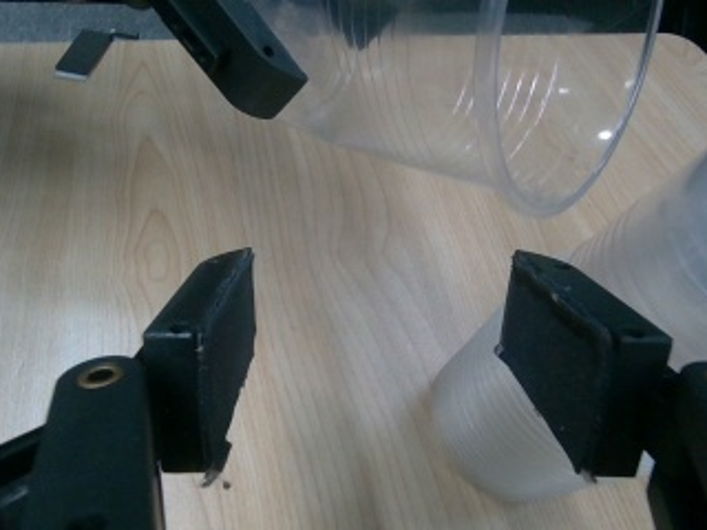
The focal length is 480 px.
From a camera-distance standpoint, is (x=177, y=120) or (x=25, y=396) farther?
(x=177, y=120)

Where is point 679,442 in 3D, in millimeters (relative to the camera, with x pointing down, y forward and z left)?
(24, 68, -45)

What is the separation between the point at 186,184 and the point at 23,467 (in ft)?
0.748

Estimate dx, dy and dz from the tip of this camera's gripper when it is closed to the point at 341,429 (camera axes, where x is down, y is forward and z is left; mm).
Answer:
(67, 102, 10)

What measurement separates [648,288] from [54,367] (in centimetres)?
22.5

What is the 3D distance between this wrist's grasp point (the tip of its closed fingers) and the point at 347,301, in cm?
13.7

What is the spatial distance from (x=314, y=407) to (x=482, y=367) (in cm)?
8.2

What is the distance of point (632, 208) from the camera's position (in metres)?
0.131

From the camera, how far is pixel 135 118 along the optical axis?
0.291 meters

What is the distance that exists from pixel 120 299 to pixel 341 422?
0.399 ft

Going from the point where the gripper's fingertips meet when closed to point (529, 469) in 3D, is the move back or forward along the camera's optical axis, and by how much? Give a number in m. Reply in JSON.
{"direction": "forward", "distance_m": 0.063}

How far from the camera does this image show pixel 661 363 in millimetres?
71

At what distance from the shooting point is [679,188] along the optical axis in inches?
4.38

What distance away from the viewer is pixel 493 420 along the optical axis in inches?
6.76

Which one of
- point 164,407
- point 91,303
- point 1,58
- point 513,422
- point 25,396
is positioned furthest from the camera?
point 1,58

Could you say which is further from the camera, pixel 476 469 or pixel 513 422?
pixel 476 469

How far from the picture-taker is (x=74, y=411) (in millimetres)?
58

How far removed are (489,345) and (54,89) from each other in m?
0.299

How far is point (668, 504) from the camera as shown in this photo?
0.218 ft

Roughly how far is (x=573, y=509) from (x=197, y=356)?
212 millimetres

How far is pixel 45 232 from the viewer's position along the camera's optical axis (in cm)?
24.0

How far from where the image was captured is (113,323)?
222 mm

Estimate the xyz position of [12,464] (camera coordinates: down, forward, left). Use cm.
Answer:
(2.6, 6.0, 4.5)

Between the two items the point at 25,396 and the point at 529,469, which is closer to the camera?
the point at 529,469

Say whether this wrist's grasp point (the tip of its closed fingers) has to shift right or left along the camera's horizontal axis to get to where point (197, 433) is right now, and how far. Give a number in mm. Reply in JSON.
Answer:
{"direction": "left", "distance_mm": 27}

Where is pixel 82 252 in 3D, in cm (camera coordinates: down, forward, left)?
(-0.6, 23.8, 13.8)

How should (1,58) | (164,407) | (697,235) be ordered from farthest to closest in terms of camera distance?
(1,58) → (697,235) → (164,407)
